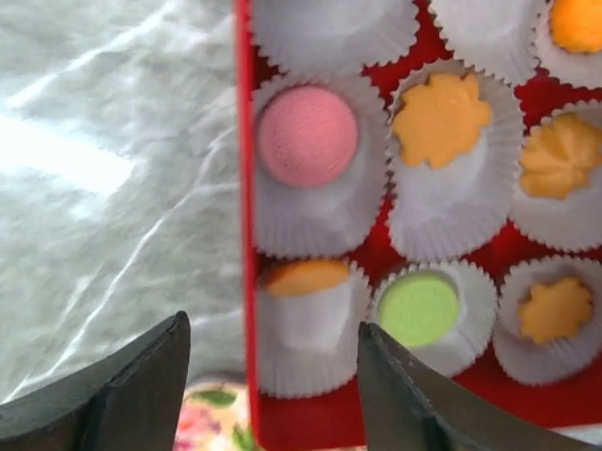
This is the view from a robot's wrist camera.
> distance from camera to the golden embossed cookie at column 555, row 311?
It's roughly 28.0 cm from the lens.
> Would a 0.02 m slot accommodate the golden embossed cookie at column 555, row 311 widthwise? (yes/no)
no
